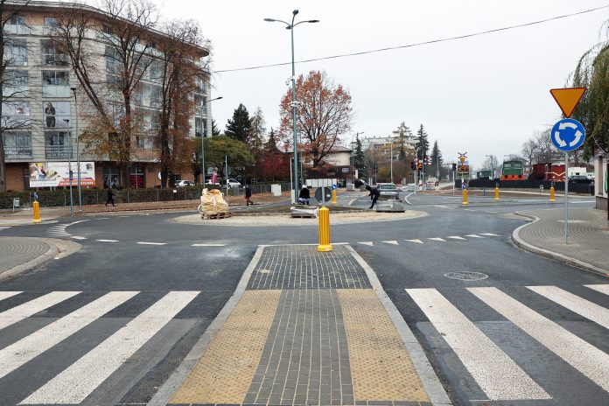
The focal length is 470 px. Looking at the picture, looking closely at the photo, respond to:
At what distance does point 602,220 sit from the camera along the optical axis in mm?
17531

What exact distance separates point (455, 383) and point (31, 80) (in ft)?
181

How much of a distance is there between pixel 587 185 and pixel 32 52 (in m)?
57.1

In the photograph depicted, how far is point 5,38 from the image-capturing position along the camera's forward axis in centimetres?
4072

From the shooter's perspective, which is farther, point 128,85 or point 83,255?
point 128,85

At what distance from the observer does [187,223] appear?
21.7m

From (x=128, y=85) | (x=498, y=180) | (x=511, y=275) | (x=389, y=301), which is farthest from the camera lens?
(x=498, y=180)

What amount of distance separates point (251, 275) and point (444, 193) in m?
49.9

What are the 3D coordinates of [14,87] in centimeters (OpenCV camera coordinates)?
(-2877, -1141, 4625)

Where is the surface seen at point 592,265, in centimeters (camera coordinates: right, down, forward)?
(576, 125, 931)

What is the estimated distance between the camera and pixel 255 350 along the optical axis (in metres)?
4.83

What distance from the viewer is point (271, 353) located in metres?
4.75

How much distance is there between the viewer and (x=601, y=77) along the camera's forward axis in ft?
39.3

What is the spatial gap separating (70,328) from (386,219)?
1662 centimetres

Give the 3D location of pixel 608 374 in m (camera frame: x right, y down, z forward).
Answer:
(2.78, 1.57, 4.26)

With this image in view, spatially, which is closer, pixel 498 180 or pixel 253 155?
pixel 498 180

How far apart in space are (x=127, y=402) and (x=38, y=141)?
52147 millimetres

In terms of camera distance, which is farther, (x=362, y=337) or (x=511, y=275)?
(x=511, y=275)

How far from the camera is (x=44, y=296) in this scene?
7828mm

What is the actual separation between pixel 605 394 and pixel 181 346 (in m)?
4.12

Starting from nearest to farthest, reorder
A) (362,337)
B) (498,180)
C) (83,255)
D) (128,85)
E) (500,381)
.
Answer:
1. (500,381)
2. (362,337)
3. (83,255)
4. (128,85)
5. (498,180)

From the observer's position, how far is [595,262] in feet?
31.6

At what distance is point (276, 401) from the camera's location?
3.72 m
